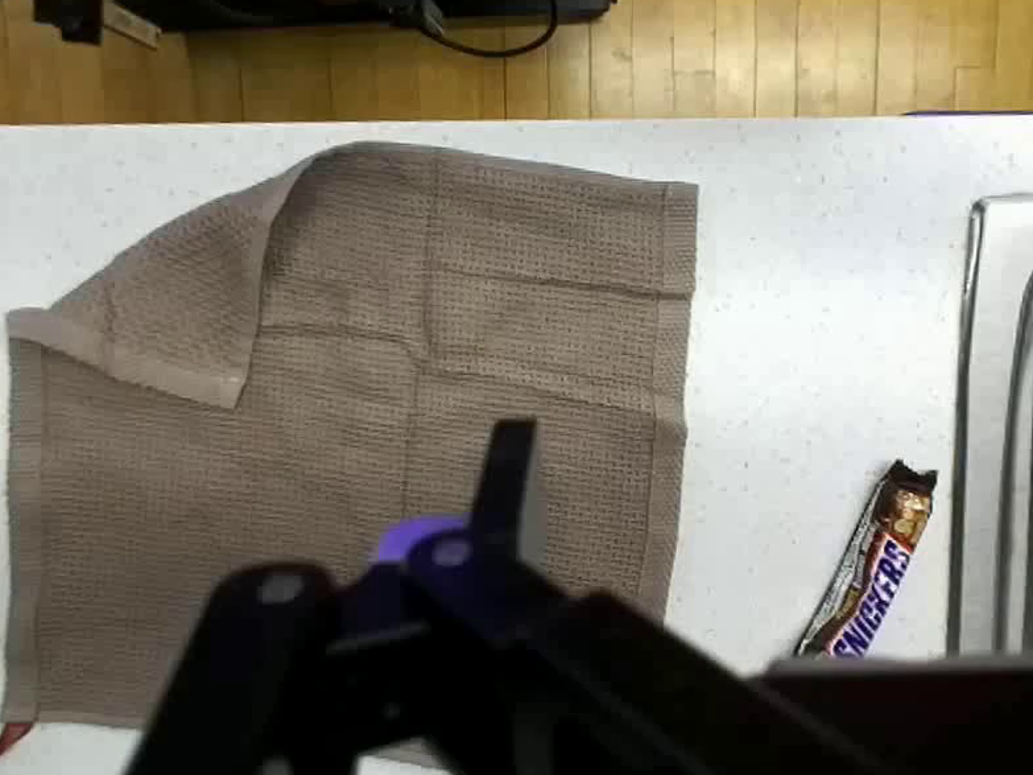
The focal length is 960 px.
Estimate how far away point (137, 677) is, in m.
0.521
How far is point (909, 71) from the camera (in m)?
1.368
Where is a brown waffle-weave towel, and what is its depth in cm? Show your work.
Pixel: (420, 292)
Opposite edges: (11, 431), (684, 438)
Apparent span = √((684 - 11)² + (438 - 431)²) = 673 px
True span ≈ 34.8 cm
Depth = focal length · true span / apparent span = 960 · 34.8 / 673 = 49.6 cm
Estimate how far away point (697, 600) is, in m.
0.549
